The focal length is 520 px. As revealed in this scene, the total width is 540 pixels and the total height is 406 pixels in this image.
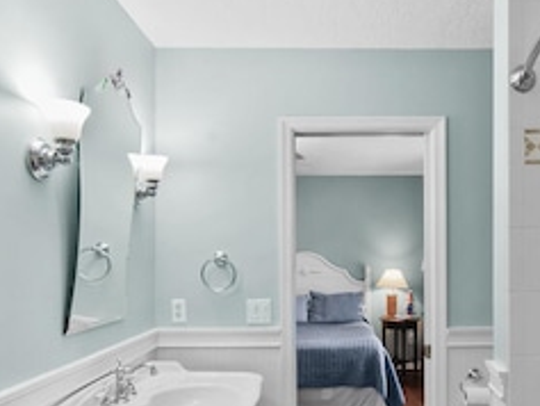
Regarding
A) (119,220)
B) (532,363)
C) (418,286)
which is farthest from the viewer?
(418,286)

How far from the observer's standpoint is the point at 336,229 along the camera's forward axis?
6.38 m

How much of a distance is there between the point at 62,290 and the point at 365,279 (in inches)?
192

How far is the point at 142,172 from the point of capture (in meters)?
2.39

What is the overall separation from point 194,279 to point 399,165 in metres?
3.89

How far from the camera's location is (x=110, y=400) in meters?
1.80

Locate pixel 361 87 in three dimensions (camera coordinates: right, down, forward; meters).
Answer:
(0.47, -0.53, 2.59)

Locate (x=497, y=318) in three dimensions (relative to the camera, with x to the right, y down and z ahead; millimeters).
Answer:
(772, 390, 1631)

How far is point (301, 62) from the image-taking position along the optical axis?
2637 millimetres

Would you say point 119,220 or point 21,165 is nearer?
point 21,165

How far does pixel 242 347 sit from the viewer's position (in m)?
2.50

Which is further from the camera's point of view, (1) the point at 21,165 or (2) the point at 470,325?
(2) the point at 470,325

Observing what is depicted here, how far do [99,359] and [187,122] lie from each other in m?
1.21

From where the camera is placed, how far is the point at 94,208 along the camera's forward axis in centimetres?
196

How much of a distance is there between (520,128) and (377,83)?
1.13 metres

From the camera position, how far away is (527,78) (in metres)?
1.51

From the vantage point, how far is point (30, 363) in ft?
5.23

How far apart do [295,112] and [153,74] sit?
27.4 inches

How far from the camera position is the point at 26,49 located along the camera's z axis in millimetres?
1667

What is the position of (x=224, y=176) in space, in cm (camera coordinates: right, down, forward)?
(-19, -10, 261)

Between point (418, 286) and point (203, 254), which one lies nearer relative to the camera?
point (203, 254)

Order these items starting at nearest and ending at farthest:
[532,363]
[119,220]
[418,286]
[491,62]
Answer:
[532,363] → [119,220] → [491,62] → [418,286]

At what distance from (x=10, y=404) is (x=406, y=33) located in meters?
2.12
